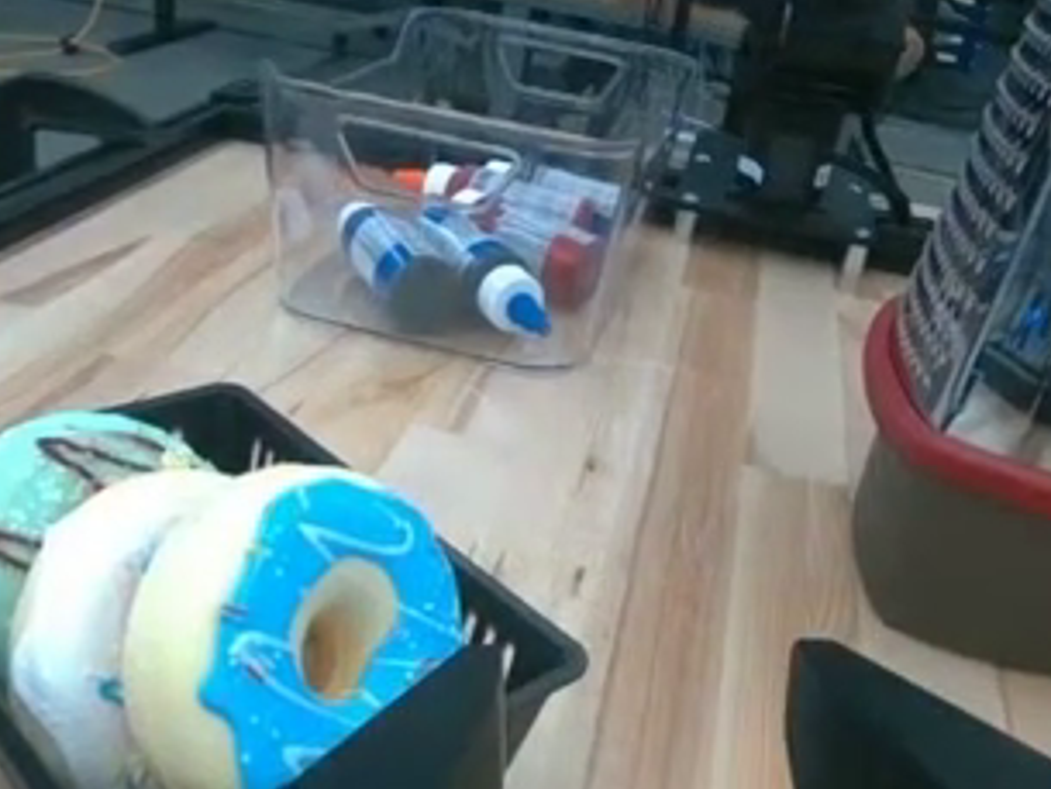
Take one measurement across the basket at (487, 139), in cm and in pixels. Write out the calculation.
Physical size ≈ 16.0 cm
Edges: (266, 142), (635, 215)
Size in the image = √((635 - 266)² + (215 - 142)²) = 376 px
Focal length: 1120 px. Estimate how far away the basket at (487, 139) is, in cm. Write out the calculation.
Depth = focal length × physical size / size in the image = 1120 × 16.0 / 376 = 47.7 cm
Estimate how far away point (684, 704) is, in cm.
32.7
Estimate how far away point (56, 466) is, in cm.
26.9
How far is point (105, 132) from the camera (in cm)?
63.9
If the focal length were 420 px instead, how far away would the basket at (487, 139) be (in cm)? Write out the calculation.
Depth = focal length × physical size / size in the image = 420 × 16.0 / 376 = 17.9 cm
